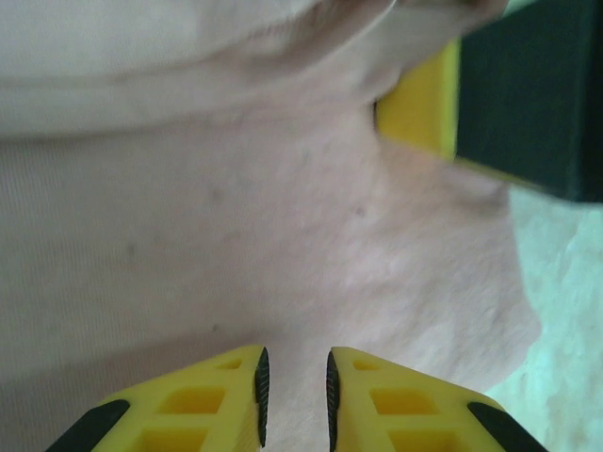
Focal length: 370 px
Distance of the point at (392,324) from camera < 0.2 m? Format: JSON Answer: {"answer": true}
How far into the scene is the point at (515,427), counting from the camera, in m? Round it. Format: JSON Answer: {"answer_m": 0.06}
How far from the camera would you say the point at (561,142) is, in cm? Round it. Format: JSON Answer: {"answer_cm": 10}
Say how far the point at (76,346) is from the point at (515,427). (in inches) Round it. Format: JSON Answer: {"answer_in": 4}
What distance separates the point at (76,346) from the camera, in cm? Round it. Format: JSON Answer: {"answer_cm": 9}
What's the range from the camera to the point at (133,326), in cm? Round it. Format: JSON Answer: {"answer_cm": 9}
